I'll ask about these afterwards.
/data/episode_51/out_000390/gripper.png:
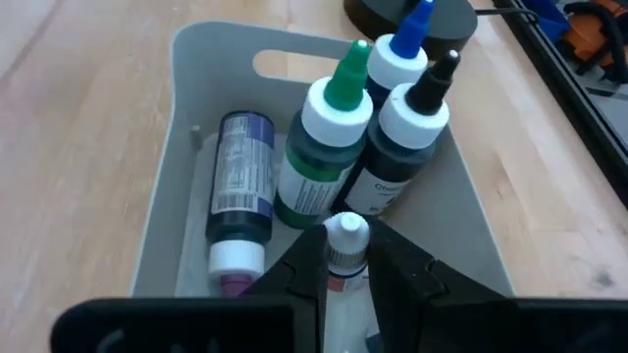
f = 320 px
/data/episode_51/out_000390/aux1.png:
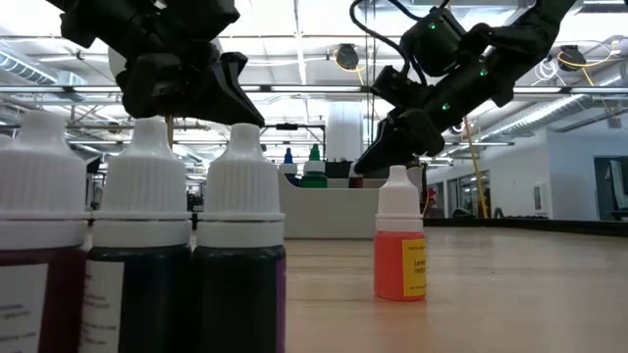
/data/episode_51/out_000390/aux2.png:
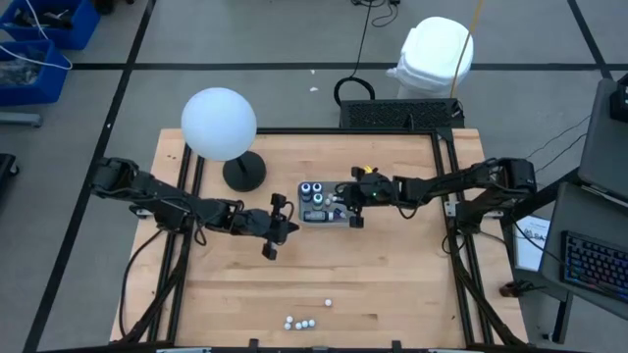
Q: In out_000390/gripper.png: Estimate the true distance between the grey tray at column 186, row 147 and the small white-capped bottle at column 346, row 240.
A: 12.4 centimetres
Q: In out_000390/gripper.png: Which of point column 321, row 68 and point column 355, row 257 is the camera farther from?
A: Point column 321, row 68
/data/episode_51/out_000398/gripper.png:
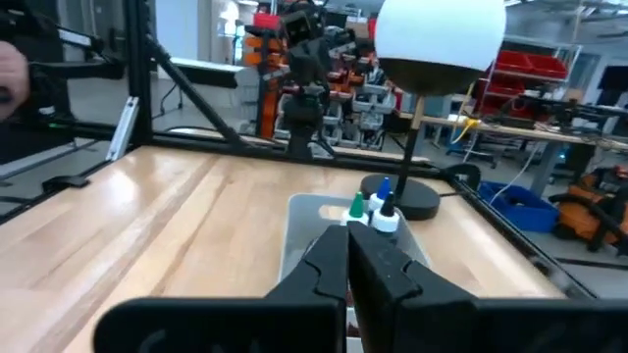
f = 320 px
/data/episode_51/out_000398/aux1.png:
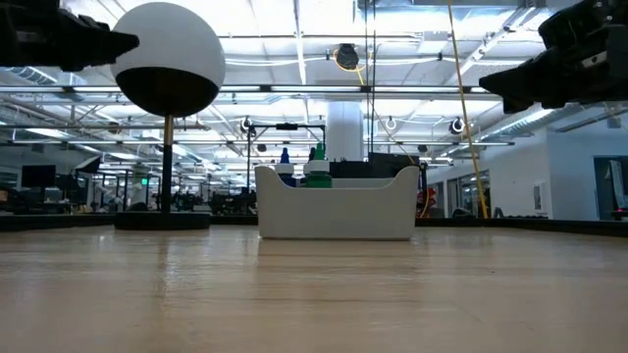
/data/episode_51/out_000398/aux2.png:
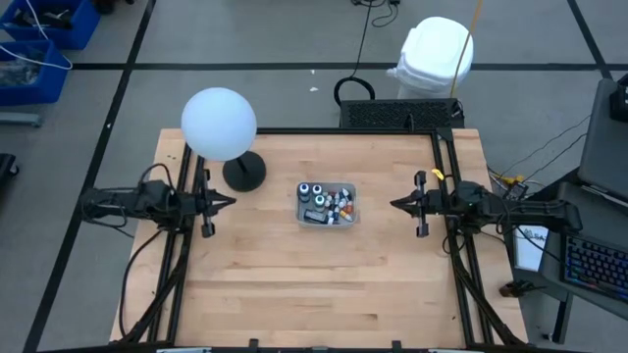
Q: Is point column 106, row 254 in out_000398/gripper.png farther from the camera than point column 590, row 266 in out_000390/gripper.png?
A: Yes
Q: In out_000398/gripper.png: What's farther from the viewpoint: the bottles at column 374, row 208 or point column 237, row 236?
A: Point column 237, row 236
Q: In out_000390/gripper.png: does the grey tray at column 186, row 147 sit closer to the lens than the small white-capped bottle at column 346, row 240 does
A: No
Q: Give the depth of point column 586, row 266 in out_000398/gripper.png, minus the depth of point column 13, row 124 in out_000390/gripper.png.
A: 184.1 centimetres
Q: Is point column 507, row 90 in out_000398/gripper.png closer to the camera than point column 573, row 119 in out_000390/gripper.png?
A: No
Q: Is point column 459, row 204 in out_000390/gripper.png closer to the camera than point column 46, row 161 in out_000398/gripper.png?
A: Yes
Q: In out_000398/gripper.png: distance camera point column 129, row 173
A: 57.5 centimetres
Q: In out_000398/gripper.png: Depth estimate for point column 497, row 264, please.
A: 45.4 centimetres
